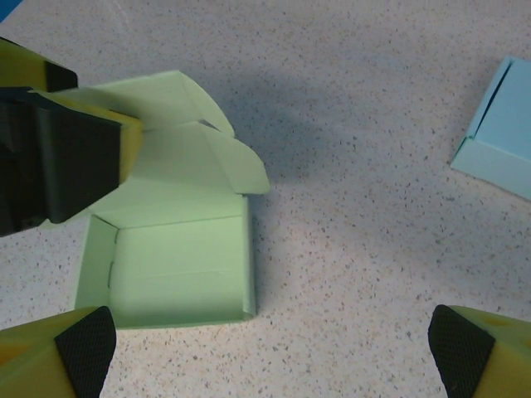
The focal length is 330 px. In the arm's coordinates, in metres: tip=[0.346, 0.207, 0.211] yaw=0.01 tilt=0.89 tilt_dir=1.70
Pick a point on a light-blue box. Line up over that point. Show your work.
Light-blue box: pixel (493, 153)
Where the gripper would land: (305, 340)
Gap right in the image ≈ 0.168 m
Gap up in the image ≈ 0.141 m
Image right, in the arm's axes = (cos(yaw), sin(yaw)) = (cos(0.01), sin(0.01)) = (1.000, 0.010)
Image up, in the arm's axes = (-sin(yaw), cos(yaw)) = (-0.010, 1.000)
Move = gap right × image right + gap up × image up = 0.168 × (1.000, 0.010) + 0.141 × (-0.010, 1.000) = (0.167, 0.143) m
Target = tip + move = (0.346, 0.207) + (0.167, 0.143) = (0.513, 0.350) m
Length of the move = √(0.167² + 0.143²) = 0.220 m
Lined up before moving (within 0.02 m)? 0.220 ≥ 0.02, so no
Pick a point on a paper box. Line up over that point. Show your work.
Paper box: pixel (167, 261)
Where the gripper would land: (305, 340)
Gap right in the image ≈ -0.132 m
Gap up in the image ≈ 0.072 m
Image right, in the arm's axes = (cos(yaw), sin(yaw)) = (cos(0.01), sin(0.01)) = (1.000, 0.010)
Image up, in the arm's axes = (-sin(yaw), cos(yaw)) = (-0.010, 1.000)
Move = gap right × image right + gap up × image up = -0.132 × (1.000, 0.010) + 0.072 × (-0.010, 1.000) = (-0.133, 0.071) m
Target = tip + move = (0.346, 0.207) + (-0.133, 0.071) = (0.213, 0.278) m
Length of the move = √((-0.133)² + 0.071²) = 0.151 m
Lined up before moving (within 0.02 m)? 0.151 ≥ 0.02, so no
